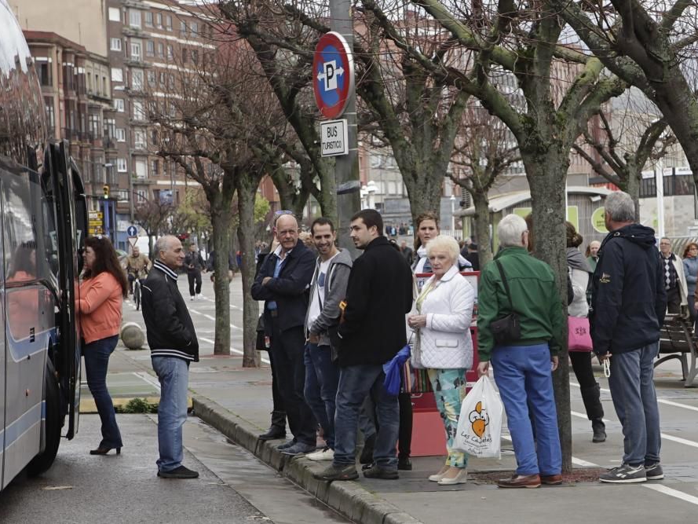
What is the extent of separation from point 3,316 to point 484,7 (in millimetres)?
5573

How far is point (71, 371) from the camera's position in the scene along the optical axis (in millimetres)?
10963

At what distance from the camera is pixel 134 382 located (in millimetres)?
19050

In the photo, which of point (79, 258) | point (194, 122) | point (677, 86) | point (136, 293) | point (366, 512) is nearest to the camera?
point (677, 86)

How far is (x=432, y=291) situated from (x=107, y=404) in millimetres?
3586

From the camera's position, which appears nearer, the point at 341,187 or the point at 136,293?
the point at 341,187

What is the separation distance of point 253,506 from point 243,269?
14.5m

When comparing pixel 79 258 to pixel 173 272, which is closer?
pixel 173 272

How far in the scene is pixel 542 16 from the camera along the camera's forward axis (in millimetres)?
9899

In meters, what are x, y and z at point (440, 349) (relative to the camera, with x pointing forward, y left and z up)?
(9.53, -0.63, -0.61)

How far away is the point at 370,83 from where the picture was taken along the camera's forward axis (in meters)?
14.0

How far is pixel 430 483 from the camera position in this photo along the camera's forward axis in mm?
9713

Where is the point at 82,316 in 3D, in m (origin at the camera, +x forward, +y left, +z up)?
(11.78, 2.27, -0.47)

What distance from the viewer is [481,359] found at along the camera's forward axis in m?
9.16

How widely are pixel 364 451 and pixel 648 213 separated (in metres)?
61.0

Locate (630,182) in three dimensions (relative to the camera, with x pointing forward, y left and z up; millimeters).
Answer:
(25756, -5255, 1483)

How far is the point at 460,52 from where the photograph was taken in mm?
16018

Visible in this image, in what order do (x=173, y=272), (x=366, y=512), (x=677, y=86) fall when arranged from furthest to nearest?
(x=173, y=272), (x=366, y=512), (x=677, y=86)

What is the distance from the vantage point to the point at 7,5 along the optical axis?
396 inches

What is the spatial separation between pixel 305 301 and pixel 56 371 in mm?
2052

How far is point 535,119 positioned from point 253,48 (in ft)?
20.2

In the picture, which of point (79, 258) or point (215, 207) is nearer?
point (79, 258)

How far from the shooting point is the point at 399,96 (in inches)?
832
